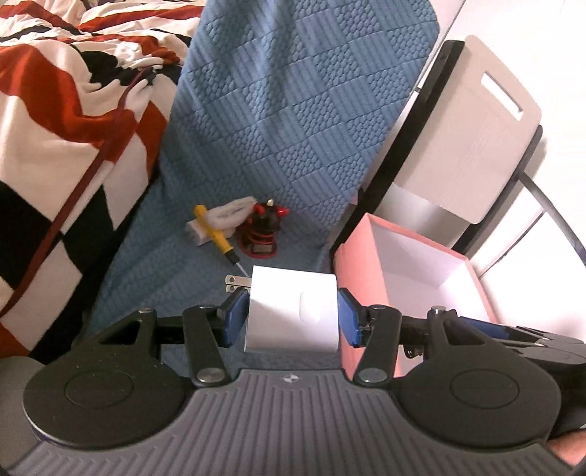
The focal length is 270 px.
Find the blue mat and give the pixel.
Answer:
(278, 110)

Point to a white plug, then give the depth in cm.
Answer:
(293, 311), 13.3 cm

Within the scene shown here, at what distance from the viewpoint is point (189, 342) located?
76 mm

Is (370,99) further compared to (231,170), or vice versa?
(231,170)

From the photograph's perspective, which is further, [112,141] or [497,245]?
[497,245]

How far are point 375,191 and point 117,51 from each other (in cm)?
62.3

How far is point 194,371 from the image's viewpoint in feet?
0.20

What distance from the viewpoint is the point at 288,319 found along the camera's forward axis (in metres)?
0.13

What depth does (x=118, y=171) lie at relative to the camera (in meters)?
0.32

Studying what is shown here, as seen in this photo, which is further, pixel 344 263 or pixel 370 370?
pixel 344 263

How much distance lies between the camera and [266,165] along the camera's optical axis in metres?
0.48

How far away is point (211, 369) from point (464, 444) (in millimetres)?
62

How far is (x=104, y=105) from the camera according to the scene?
31.1 centimetres

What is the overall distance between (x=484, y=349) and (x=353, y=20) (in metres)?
0.45

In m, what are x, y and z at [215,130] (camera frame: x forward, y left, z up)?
(0.428, 0.138, 0.177)

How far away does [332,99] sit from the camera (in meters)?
0.41

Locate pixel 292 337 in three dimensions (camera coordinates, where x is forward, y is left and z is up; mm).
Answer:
(126, 2, -49)

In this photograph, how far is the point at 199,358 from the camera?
6.8cm

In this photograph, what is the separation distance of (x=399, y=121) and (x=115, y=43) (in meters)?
0.65
